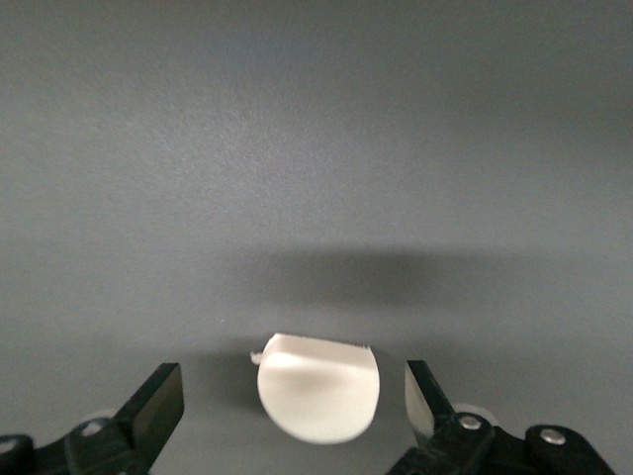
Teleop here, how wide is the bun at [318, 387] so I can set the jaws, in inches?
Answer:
around 2.4 in
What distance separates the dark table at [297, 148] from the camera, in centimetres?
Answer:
around 20.2 cm
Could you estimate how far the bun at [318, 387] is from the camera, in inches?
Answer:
around 7.5 in
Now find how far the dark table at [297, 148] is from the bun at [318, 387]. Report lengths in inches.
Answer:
around 4.8 in
